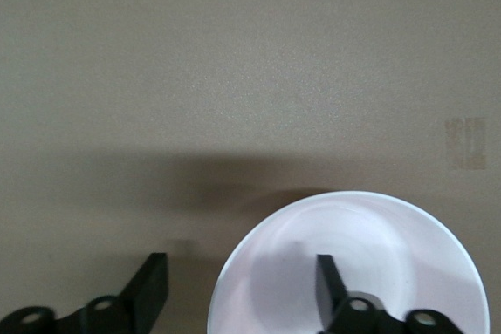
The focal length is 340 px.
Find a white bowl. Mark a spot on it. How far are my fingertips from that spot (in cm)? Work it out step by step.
Where the fingertips would meet: pixel (241, 267), depth ≈ 16.4 cm
White bowl: pixel (394, 253), depth ≈ 17.7 cm
Forward = object depth − fingertip depth = 17.7 − 16.4 = 1.3 cm
Right of the fingertips ≈ 8.0 cm
Down from the fingertips ≈ -0.3 cm
Distance = √(forward² + right² + down²) = √(1.3² + 8.0² + (-0.3)²) = 8.1 cm
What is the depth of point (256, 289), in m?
0.181
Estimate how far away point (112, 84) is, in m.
0.176
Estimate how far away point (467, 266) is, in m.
0.147
